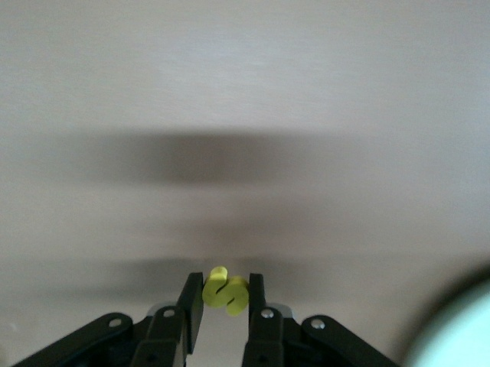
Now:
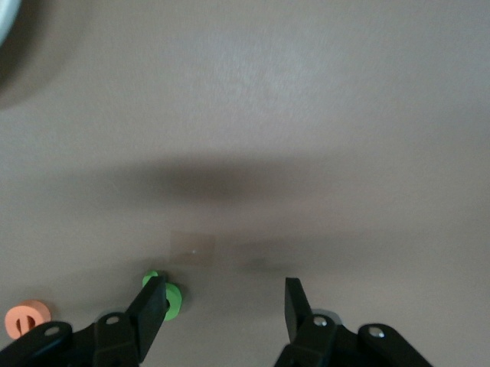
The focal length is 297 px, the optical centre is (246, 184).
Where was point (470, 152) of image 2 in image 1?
[310, 267]
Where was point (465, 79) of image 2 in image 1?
[312, 196]
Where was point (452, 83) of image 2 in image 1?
[298, 198]
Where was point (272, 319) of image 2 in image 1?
out of view
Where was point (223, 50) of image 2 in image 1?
[54, 128]
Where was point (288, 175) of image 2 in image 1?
[117, 263]
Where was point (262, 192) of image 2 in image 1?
[89, 275]
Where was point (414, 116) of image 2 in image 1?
[255, 224]
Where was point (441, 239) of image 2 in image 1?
hidden
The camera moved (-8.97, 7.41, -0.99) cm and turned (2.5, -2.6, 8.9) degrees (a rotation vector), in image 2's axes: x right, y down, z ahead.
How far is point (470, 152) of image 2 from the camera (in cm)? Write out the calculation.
Same point in image 1: (310, 267)
Lens distortion: small
With the camera's turn undone = (310, 267) rotated by (-2.5, 2.6, -8.9) degrees = (339, 270)
Disparity in x = 339 − 470 = -131 px
Pixels from centre = 339 − 246 = 93 px
Depth = (focal length × move right − pixels from centre × move ahead) ÷ disparity = (297 × (-8.97) − 93 × (-0.99)) ÷ (-131) = (-2664.09 − (-92.07)) ÷ (-131) = -2572.02 ÷ (-131) = 19.6 cm
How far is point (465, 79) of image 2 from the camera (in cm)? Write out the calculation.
Same point in image 1: (312, 196)
Lens distortion: small
With the camera's turn undone = (312, 196) rotated by (-2.5, 2.6, -8.9) degrees = (328, 198)
Disparity in x = 328 − 465 = -137 px
Pixels from centre = 328 − 246 = 82 px
Depth = (focal length × move right − pixels from centre × move ahead) ÷ disparity = (297 × (-8.97) − 82 × (-0.99)) ÷ (-137) = (-2664.09 − (-81.18)) ÷ (-137) = -2582.91 ÷ (-137) = 18.9 cm
